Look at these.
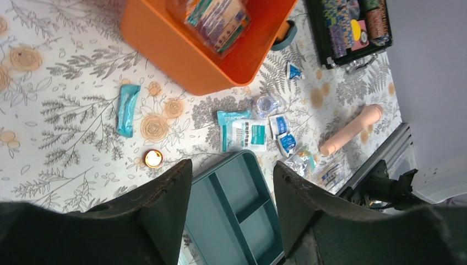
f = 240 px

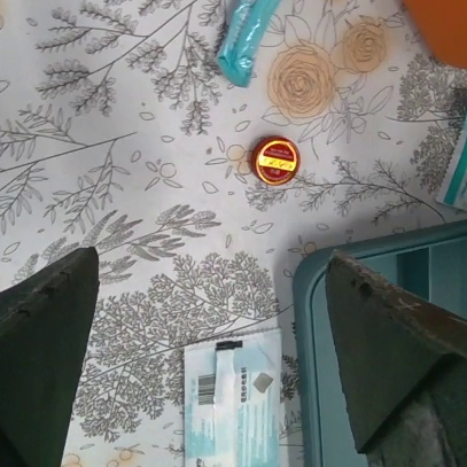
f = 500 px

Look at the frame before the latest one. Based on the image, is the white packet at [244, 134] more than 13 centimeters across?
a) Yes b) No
b
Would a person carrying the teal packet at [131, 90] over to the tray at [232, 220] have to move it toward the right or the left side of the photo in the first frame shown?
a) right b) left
a
